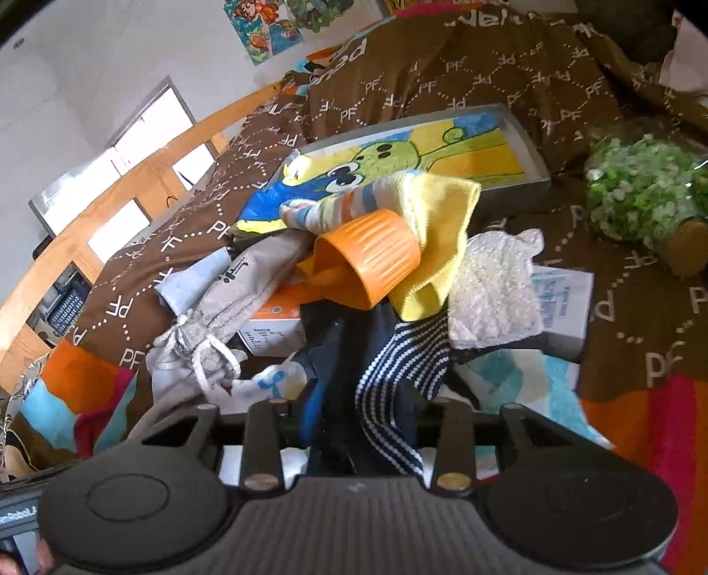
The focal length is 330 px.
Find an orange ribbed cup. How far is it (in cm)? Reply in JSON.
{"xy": [371, 261], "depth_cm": 15.9}
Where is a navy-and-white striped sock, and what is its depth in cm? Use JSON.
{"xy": [400, 367], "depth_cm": 16.1}
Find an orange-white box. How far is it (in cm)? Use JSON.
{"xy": [278, 327], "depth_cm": 22.8}
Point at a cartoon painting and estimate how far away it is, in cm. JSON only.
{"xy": [442, 146], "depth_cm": 40.6}
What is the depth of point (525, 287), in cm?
16.7
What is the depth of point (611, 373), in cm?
13.9
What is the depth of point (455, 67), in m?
0.444
